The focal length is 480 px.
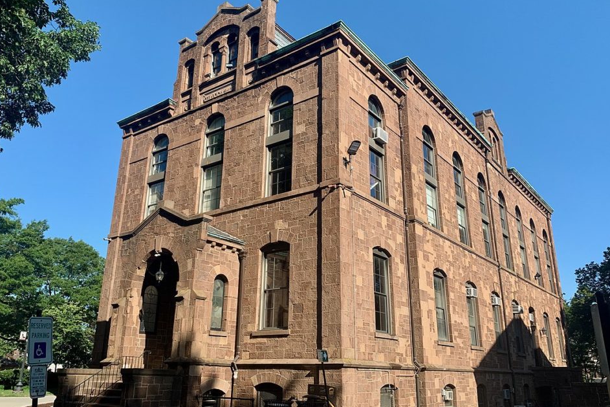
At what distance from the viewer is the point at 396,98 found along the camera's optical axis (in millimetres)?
19849

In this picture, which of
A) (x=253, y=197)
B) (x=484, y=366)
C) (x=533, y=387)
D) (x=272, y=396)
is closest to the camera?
(x=272, y=396)

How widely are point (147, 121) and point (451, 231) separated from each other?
1479 centimetres

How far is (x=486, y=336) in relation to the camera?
21.7 metres

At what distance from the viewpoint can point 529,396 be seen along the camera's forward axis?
25.2 meters

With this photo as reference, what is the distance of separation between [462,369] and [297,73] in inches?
508

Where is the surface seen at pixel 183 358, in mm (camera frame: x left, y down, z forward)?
(3547, 4528, 14064)

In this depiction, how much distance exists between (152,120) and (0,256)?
2304 cm

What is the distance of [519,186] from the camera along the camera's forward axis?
32.3 metres

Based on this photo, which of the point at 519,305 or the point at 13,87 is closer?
the point at 13,87

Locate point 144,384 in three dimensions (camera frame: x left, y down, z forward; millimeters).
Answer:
(4295, 4849, 12907)

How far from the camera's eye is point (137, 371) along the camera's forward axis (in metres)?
12.8

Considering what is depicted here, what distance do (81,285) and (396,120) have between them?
3422cm

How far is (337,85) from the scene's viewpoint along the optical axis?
53.1 feet

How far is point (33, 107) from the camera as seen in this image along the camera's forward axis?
18.6 metres

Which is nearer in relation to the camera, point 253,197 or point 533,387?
point 253,197

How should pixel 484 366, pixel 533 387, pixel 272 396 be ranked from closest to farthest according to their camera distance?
pixel 272 396
pixel 484 366
pixel 533 387

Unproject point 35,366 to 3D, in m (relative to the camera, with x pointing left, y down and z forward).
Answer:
(4.05, 2.45, 7.26)

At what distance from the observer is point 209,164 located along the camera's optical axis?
19425mm

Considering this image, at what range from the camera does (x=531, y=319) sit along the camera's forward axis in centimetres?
2788

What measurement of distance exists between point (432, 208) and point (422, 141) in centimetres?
289

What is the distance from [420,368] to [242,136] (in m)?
10.5

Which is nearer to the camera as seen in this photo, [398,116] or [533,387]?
[398,116]
